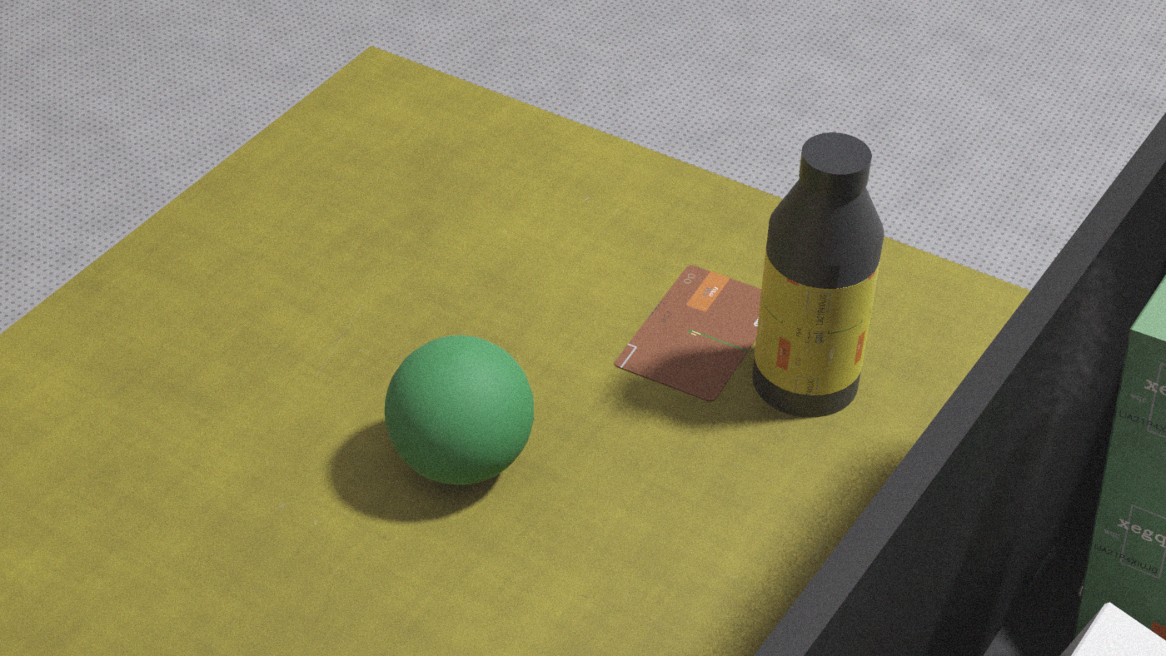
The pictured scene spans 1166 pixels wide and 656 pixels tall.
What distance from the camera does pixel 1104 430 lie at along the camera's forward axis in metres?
0.73

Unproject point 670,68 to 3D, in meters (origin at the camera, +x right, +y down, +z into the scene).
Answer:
(0.125, -0.370, 2.402)

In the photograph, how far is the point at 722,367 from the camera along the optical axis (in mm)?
820

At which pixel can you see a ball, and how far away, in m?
(459, 410), 0.718 m

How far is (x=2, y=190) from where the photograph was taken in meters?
2.18

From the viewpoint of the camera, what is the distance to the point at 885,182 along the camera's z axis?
7.258 ft

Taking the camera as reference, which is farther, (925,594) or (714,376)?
(714,376)

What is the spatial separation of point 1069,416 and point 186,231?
47.9cm

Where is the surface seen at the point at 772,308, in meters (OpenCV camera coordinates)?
(0.086, -0.009, 0.766)

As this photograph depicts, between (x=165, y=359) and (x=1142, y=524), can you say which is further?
(x=165, y=359)

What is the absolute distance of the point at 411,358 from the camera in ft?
2.42

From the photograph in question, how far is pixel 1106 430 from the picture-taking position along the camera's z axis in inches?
28.81

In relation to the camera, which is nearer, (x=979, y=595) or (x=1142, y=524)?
(x=1142, y=524)

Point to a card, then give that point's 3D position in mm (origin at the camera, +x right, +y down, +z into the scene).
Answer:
[695, 334], at (56, 3, 837)

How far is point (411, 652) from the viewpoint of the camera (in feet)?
2.28

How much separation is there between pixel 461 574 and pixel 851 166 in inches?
9.50

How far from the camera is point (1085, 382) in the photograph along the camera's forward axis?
631 millimetres

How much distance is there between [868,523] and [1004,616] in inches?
10.48

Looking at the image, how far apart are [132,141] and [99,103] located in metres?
0.11
